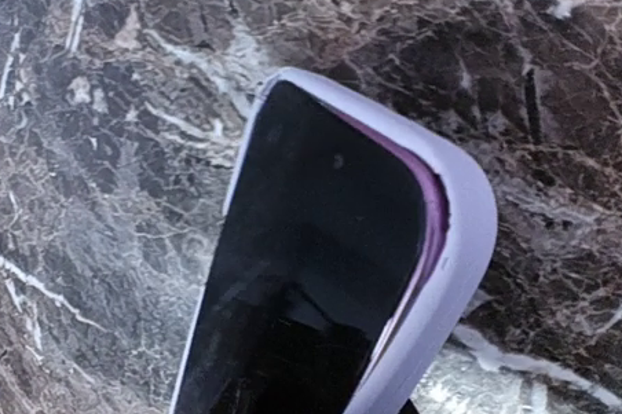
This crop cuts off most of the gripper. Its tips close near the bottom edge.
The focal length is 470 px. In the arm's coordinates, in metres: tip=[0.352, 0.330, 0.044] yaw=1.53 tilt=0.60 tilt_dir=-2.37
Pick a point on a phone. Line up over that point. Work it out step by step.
Phone: pixel (352, 255)
Where the gripper would land: (312, 398)
Offset right in the image ≈ 0.013 m
Offset up in the image ≈ 0.037 m
Image right, in the arm's axes = (cos(yaw), sin(yaw)) = (cos(1.53), sin(1.53)) = (0.041, 0.999)
Image up, in the arm's axes = (-sin(yaw), cos(yaw)) = (-0.999, 0.041)
Move = offset right × image right + offset up × image up = 0.013 × (0.041, 0.999) + 0.037 × (-0.999, 0.041) = (-0.036, 0.015) m
Goal = tip + move = (0.352, 0.330) + (-0.036, 0.015) = (0.316, 0.345) m
Length of the move = √((-0.036)² + 0.015²) = 0.039 m
Lined up before the move (within 0.02 m)? 0.039 ≥ 0.02, so no
